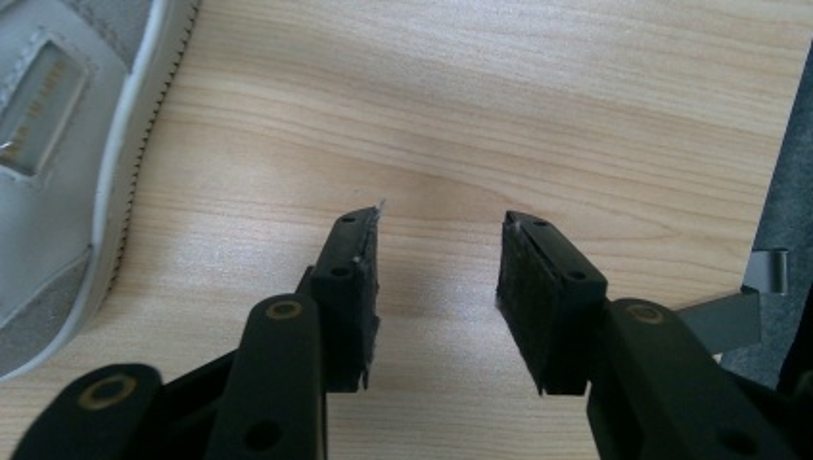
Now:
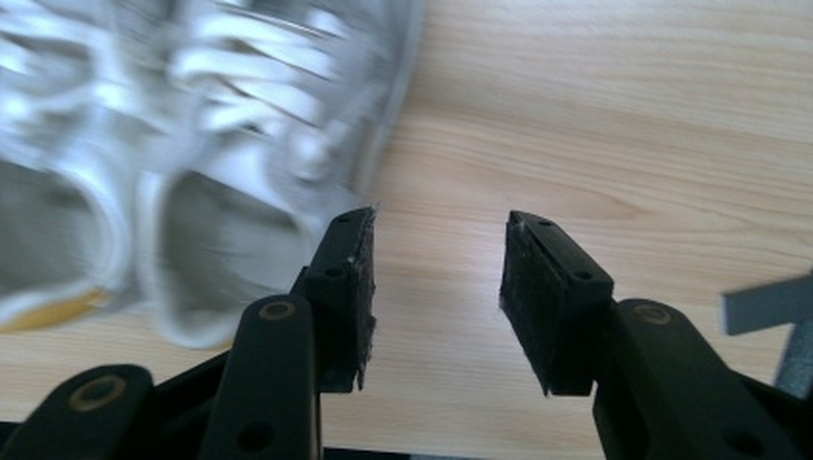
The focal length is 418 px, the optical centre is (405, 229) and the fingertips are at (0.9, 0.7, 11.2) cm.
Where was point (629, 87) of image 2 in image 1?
[515, 44]
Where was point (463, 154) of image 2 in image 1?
[288, 130]
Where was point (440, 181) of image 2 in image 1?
[257, 167]
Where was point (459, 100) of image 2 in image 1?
[277, 52]
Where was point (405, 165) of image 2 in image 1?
[204, 144]
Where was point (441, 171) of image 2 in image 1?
[259, 154]
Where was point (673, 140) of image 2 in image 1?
[574, 119]
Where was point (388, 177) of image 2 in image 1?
[179, 161]
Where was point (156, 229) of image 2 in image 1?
out of view
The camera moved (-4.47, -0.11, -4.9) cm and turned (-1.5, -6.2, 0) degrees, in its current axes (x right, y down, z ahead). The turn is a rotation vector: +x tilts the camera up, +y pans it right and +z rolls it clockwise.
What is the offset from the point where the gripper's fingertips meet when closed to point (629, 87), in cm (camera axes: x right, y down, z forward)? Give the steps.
In image 1: (515, 44)
Lens distortion: small
With the camera's turn undone = (515, 44) rotated by (1.5, 6.2, 0) degrees = (567, 24)
Parallax in y = 24 - 87 = -63 px
Pixels from centre = 24 - 229 = -205 px
Depth = (focal length · move down - pixels from centre · move ahead) / parallax = (418 · (-0.11) - (-205) · (-4.9)) / (-63) = (-45.98 - 1004.5) / (-63) = -1050.48 / (-63) = 16.7 cm
Right of the camera = (x - centre x) · depth / focal length = (629 - 405) · 16.7 / 418 = 8.9 cm
Down from the camera = (y - centre y) · depth / focal length = (87 - 229) · 16.7 / 418 = -5.7 cm
Offset = (right, down, depth) - fingertips = (8.9, -5.7, 16.7) - (0.9, 0.7, 11.2) = (8.0, -6.4, 5.5) cm
Between the fingers? no
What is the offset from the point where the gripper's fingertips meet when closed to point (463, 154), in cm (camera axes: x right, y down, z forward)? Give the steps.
In image 1: (288, 130)
Lens distortion: small
With the camera's turn undone = (288, 130) rotated by (1.5, 6.2, 0) degrees = (335, 121)
Parallax in x = 335 - 463 = -128 px
Pixels from centre = 335 - 405 = -70 px
Depth = (focal length · move right - pixels from centre · move ahead) / parallax = (418 · (-4.47) - (-70) · (-4.9)) / (-128) = (-1868.46 - 343) / (-128) = -2211.46 / (-128) = 17.3 cm
Right of the camera = (x - centre x) · depth / focal length = (463 - 405) · 17.3 / 418 = 2.4 cm
Down from the camera = (y - centre y) · depth / focal length = (154 - 229) · 17.3 / 418 = -3.1 cm
Offset = (right, down, depth) - fingertips = (2.4, -3.1, 17.3) - (0.9, 0.7, 11.2) = (1.5, -3.8, 6.1) cm
Between the fingers? no
